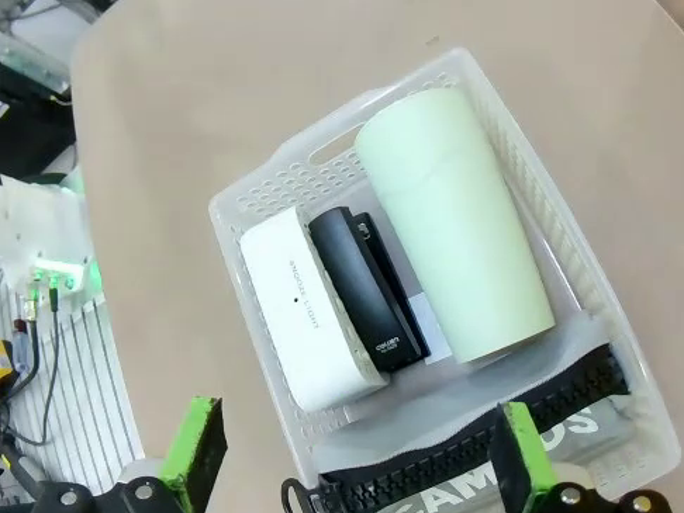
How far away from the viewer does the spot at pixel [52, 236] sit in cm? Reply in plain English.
Around 64.0 cm.
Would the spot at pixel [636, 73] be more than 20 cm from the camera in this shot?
yes
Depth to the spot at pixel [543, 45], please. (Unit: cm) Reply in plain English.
I'd say 33.8 cm.
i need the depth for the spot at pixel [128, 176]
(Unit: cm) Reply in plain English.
44.2 cm, roughly.
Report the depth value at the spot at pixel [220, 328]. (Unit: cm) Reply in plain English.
Close to 39.0 cm.
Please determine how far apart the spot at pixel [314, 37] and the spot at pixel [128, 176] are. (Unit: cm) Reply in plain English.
Around 21.1 cm, point to point.
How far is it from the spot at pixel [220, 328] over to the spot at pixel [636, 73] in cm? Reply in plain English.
Looks like 37.3 cm.
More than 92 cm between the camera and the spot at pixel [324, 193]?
no
